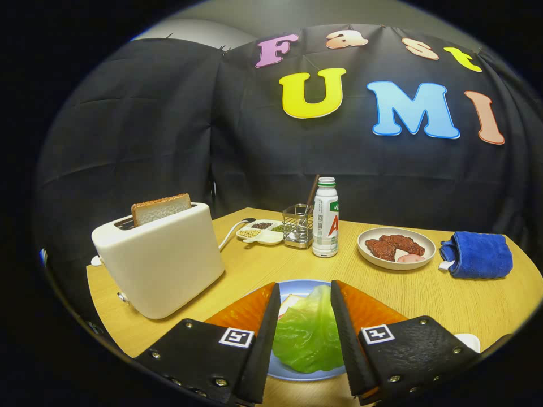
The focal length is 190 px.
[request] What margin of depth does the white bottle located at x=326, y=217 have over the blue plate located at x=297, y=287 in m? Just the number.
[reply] 0.119
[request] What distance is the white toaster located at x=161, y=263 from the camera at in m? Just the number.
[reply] 0.222
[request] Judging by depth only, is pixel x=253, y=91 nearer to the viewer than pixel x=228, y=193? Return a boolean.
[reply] true
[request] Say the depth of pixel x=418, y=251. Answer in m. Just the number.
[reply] 0.323
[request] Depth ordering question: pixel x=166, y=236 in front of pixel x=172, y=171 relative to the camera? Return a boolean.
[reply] true
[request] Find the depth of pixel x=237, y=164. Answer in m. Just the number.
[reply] 0.948
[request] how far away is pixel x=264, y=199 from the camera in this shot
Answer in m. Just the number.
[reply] 0.906
